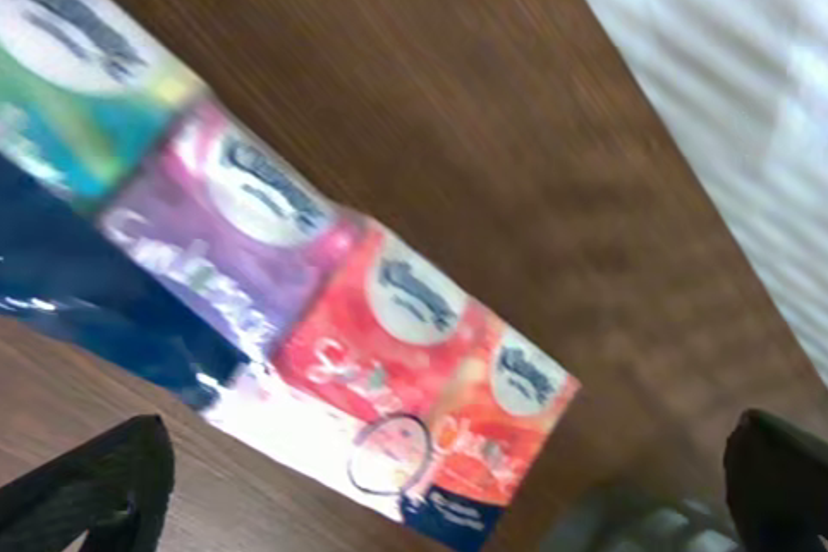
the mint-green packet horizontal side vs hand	left
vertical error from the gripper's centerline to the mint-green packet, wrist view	up: 56 mm
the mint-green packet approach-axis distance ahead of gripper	53 mm
